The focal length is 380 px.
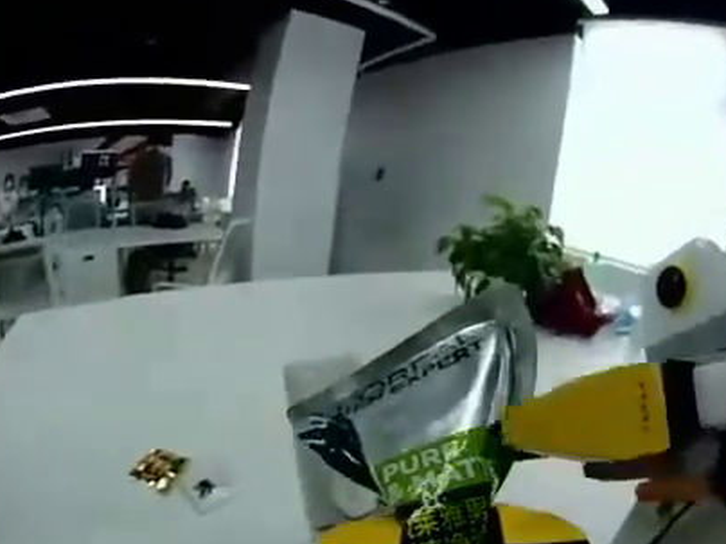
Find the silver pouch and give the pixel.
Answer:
[410,424]

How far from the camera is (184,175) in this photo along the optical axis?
4930 mm

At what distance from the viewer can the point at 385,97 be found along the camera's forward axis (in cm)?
357.6

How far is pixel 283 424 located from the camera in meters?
0.481

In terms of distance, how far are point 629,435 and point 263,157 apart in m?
3.014

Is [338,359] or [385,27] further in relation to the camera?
[385,27]

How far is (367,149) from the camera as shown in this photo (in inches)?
147.13

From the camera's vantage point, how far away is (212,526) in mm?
291

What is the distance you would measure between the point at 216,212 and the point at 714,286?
5017 mm

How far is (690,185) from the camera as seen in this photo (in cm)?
159.0

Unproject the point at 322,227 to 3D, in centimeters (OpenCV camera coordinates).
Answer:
(-35.1, -38.6, 324.5)

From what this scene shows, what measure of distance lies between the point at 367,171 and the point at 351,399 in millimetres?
3754

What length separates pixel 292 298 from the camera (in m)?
1.085

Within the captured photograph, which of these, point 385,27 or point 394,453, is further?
point 385,27

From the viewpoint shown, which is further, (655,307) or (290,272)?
(290,272)

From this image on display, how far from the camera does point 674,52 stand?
1530mm

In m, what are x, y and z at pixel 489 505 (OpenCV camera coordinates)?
(0.034, 0.066, 0.088)

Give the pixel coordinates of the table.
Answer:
(60,496)

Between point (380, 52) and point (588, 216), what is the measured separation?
2.779 m
